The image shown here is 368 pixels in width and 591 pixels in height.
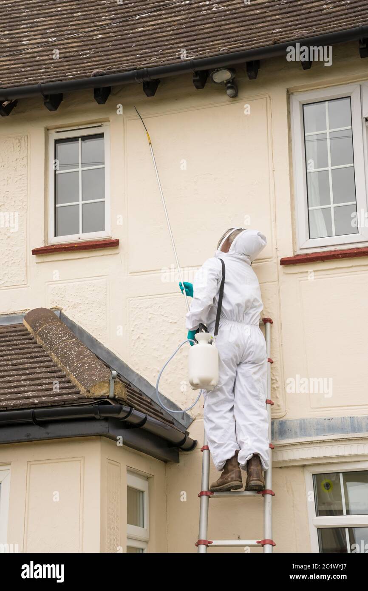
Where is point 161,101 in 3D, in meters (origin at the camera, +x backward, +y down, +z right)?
(-17.60, -2.04, -0.24)

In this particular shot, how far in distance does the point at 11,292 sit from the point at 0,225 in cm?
94

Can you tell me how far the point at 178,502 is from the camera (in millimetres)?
15455

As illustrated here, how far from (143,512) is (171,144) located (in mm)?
4153

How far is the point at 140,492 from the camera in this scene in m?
15.2

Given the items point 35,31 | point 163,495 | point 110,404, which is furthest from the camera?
point 35,31

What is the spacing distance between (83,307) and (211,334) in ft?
8.25

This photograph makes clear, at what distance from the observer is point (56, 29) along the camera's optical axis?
63.2 feet

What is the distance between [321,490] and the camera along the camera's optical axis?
15.0m

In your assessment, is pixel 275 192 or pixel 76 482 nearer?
pixel 76 482

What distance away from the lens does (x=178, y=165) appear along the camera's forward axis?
17.2 m

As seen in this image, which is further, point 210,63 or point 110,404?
point 210,63

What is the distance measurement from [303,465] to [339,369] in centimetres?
94

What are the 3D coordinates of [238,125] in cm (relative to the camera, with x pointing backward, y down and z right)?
(-1700, -173, 55)

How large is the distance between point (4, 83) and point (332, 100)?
350 cm

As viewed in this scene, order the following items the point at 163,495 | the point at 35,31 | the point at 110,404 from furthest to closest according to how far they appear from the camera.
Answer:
the point at 35,31 → the point at 163,495 → the point at 110,404

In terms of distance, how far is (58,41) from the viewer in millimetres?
18806

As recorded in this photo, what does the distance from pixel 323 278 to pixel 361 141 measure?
1.52m

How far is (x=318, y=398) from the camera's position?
597 inches

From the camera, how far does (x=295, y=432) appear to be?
49.4 ft

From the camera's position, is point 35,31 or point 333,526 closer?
point 333,526

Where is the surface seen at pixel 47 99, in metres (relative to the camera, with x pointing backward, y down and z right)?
(-17.60, -2.07, -1.43)

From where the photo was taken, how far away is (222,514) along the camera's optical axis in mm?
15082
